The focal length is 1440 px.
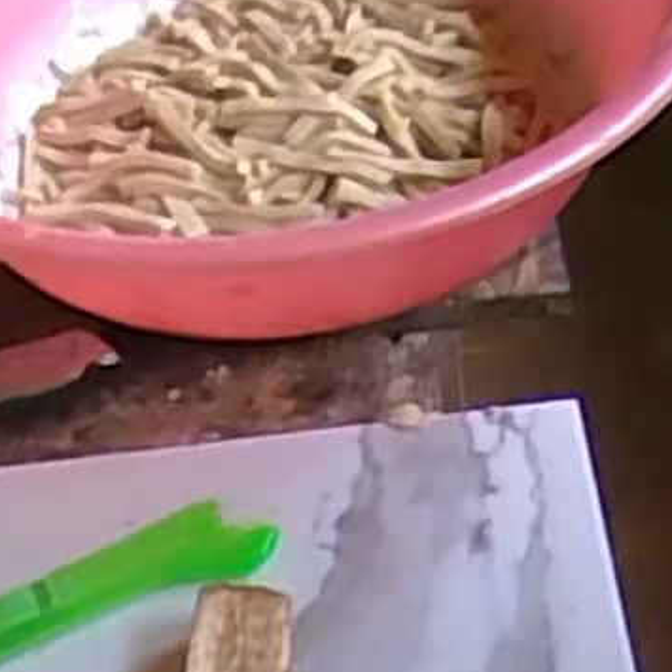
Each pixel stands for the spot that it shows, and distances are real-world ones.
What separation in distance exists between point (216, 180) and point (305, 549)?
197mm

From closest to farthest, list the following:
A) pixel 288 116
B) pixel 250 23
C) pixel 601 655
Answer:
pixel 601 655 < pixel 288 116 < pixel 250 23

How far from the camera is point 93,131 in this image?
703 millimetres

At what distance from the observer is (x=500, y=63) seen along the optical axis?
0.71 metres

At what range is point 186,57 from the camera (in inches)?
28.29

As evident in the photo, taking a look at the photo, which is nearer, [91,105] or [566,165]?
[566,165]

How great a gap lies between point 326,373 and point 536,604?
149mm

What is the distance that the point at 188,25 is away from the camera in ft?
2.47

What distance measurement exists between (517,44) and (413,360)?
214 mm

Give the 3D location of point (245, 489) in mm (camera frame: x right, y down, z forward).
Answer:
(-34, 57, 543)

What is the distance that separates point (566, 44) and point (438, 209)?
0.904 feet

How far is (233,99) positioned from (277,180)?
6.1 centimetres

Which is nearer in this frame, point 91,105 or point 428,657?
point 428,657

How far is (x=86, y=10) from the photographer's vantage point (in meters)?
0.77

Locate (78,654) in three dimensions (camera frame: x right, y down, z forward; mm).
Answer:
(-89, 111, 511)

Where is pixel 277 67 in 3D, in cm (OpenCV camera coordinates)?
(-2.8, -12.9, 69.7)

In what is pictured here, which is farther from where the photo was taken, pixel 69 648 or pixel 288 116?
pixel 288 116

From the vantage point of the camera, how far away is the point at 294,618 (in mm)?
506

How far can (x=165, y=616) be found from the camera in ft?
1.69

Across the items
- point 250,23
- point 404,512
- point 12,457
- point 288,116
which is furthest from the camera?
point 250,23

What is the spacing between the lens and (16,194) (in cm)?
69.4

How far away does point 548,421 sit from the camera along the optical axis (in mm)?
558

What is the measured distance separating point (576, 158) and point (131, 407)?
216 mm
